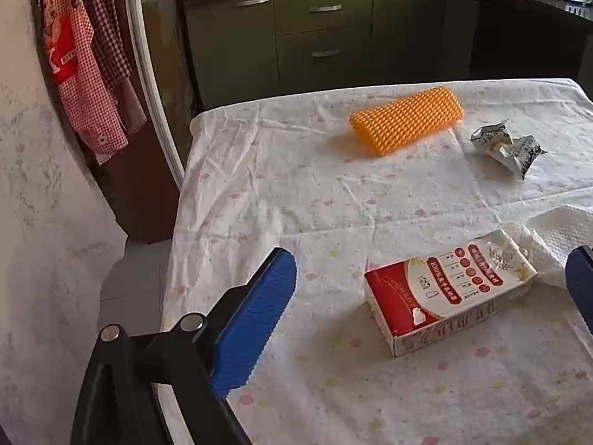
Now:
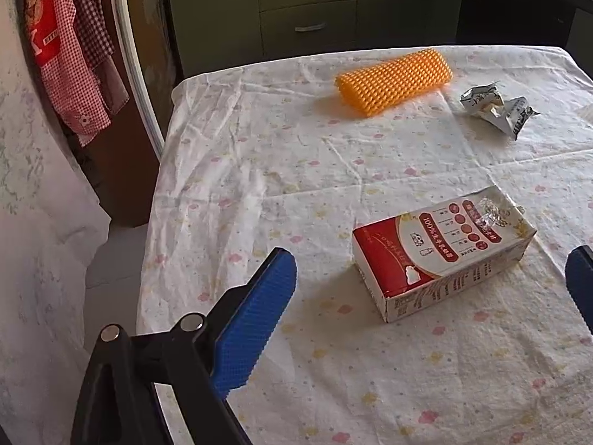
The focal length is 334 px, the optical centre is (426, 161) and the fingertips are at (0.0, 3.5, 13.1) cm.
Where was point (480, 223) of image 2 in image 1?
[484, 266]
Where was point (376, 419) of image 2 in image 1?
[382, 443]
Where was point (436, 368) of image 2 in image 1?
[438, 399]
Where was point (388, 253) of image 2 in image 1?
[396, 295]
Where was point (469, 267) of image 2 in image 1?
[472, 308]
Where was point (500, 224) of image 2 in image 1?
[503, 268]
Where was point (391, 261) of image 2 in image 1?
[400, 303]
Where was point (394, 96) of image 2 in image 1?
[407, 135]
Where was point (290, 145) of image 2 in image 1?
[306, 184]
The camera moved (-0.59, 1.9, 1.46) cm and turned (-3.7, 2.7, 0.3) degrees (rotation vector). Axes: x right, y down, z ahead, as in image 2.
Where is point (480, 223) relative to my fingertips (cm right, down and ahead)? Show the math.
In image 1: (484, 266)
Lens distortion: too large to triangulate
Depth by eye ≈ 22.3 cm
Right of the camera = (x - centre x) · depth / focal length = (480 - 426) · 22.3 / 334 = 3.6 cm
Down from the camera = (y - centre y) · depth / focal length = (223 - 161) · 22.3 / 334 = 4.1 cm
Offset = (right, down, depth) - fingertips = (3.6, 4.1, 22.3) - (0.0, 3.5, 13.1) = (3.6, 0.6, 9.2) cm
Would the fingertips close on that exact spot? no
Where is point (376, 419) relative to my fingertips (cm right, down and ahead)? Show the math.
In image 1: (382, 443)
Lens distortion: too large to triangulate
Depth by eye ≈ 14.2 cm
Right of the camera ≈ -2.8 cm
Down from the camera ≈ 14.3 cm
Offset = (right, down, depth) - fingertips = (-2.8, 14.3, 14.2) - (0.0, 3.5, 13.1) = (-2.8, 10.8, 1.1) cm
Would the fingertips close on that exact spot? no
